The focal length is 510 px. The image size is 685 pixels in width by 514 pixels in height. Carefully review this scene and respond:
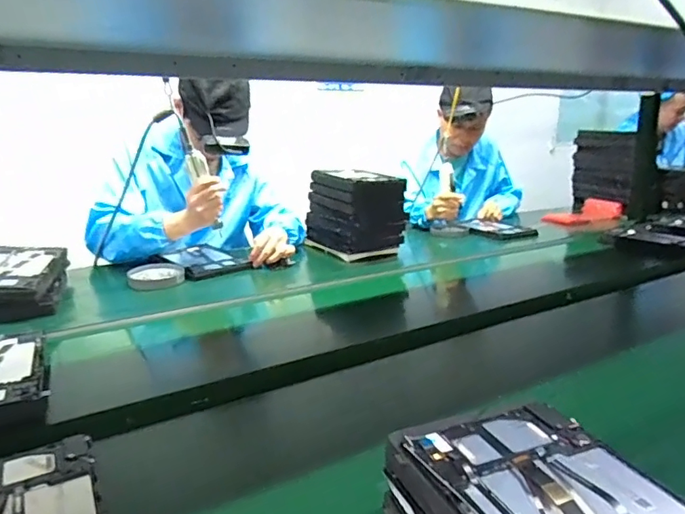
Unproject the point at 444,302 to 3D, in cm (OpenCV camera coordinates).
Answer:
(29.9, 13.4, 150.2)

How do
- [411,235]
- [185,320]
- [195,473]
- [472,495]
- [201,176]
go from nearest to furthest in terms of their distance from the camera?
1. [472,495]
2. [195,473]
3. [201,176]
4. [185,320]
5. [411,235]

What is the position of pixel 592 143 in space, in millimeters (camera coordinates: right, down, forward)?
(836, -378, 1705)

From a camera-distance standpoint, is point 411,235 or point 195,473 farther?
point 411,235

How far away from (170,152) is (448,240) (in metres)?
0.819

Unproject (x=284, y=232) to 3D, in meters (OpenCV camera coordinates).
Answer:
(-0.142, -0.061, 1.259)

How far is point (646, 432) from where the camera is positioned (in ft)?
5.979

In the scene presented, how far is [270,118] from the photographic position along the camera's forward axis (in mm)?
1828

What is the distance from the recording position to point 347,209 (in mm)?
1197

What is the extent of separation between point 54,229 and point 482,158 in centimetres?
148.1

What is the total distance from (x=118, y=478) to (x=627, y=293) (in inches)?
63.00

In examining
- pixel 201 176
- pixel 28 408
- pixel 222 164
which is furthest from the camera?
pixel 222 164

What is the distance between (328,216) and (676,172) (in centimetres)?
140.8

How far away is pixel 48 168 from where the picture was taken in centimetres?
176.6

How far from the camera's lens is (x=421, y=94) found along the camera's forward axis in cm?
165.1

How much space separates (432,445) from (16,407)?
510 millimetres

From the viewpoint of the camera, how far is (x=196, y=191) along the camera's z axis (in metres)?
1.036

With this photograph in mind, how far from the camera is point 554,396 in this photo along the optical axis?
203.3 cm

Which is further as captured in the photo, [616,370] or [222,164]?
[616,370]

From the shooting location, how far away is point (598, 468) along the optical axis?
37.9 centimetres

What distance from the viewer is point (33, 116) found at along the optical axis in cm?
174.6

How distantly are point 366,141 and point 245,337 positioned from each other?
81.4 centimetres

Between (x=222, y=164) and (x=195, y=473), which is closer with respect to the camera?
(x=195, y=473)
